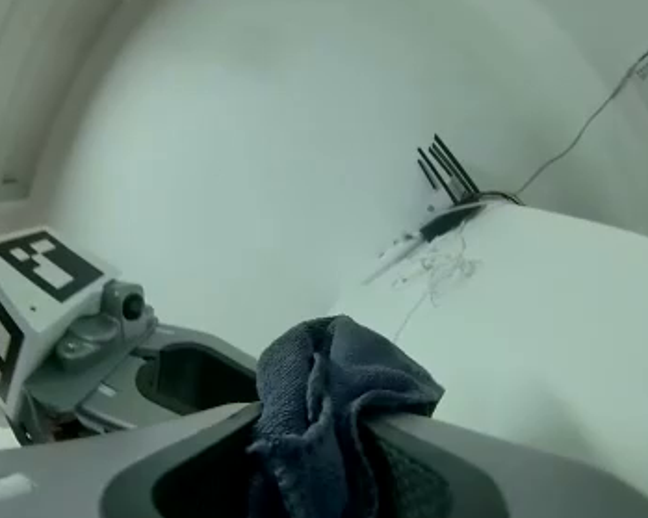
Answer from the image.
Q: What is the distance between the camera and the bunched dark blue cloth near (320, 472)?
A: About 7.9 cm
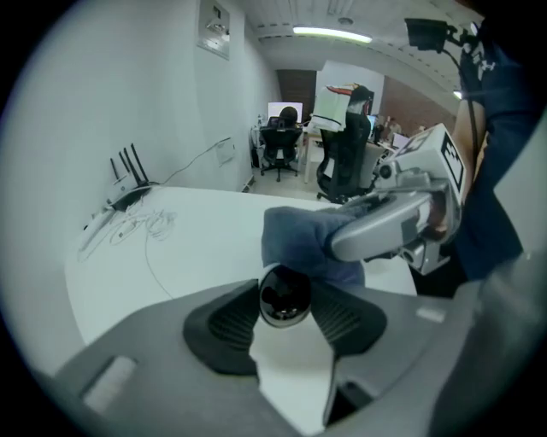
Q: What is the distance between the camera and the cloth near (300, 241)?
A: About 9.2 cm
